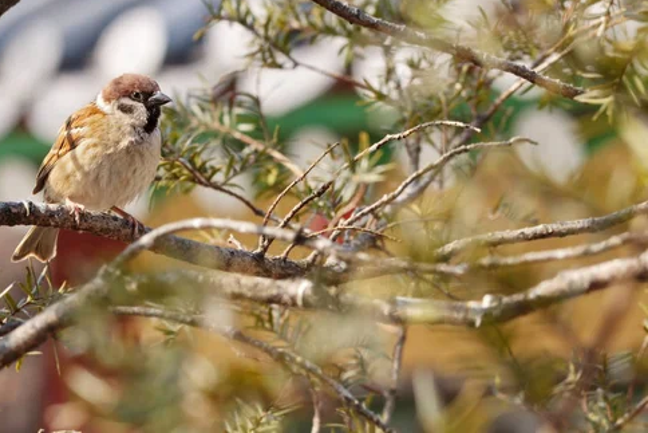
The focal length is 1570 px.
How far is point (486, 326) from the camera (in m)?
0.413
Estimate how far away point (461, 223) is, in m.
0.426
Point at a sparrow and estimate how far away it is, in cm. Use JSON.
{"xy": [101, 157], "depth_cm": 85.2}
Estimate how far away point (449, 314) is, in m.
0.419
